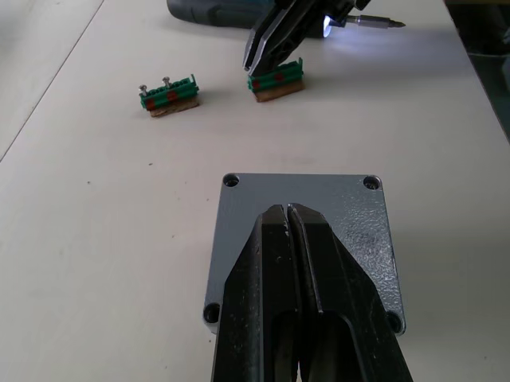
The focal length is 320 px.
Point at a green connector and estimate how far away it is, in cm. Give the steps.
Pixel: (288, 73)
Opposite edges: (248, 87), (302, 68)
Size in the image = √((302 - 248)² + (87 - 68)²) = 57 px
Physical size ≈ 4.6 cm
Depth = focal length × physical size / size in the image = 320 × 4.6 / 57 = 25.8 cm
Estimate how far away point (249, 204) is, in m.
0.133
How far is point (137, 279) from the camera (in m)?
0.188
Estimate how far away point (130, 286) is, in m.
0.186
